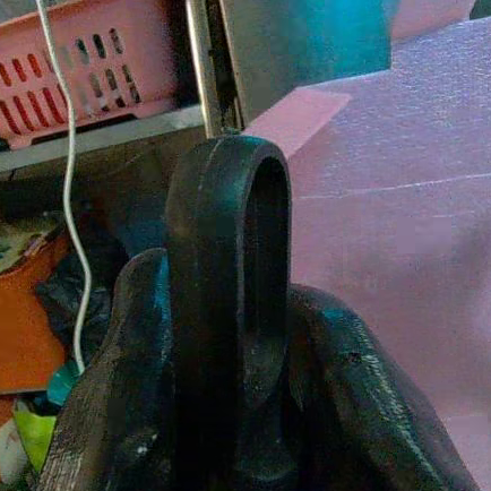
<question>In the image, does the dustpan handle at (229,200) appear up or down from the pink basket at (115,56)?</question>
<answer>Down</answer>
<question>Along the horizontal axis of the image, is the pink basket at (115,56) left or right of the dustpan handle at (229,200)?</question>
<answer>Left</answer>
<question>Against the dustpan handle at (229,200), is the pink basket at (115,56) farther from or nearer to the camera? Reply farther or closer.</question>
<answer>Farther</answer>
